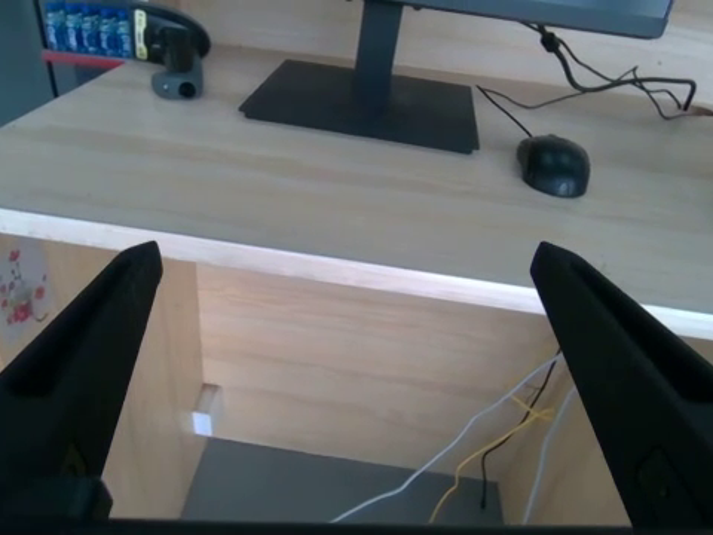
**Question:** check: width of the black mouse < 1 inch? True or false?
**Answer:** False

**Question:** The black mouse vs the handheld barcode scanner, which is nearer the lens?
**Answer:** The black mouse

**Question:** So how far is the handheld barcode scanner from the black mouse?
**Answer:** Approx. 14.0 inches

